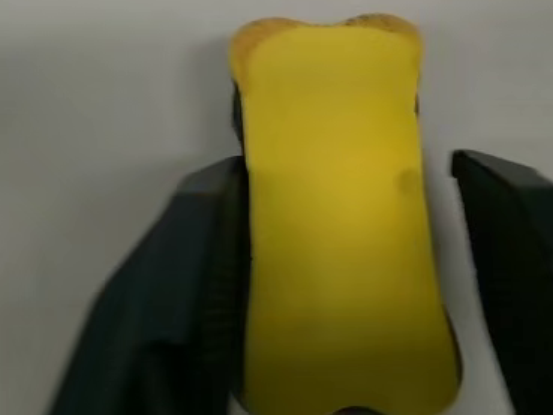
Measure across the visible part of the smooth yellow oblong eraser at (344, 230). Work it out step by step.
Real size ≈ 6.4 cm
Endpoints: (335, 25), (352, 406)
Size in pixels = sqrt((352 - 335)^2 + (406 - 25)^2) = 381 px
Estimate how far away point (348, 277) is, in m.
0.09
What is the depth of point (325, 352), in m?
0.09
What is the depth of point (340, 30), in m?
0.11
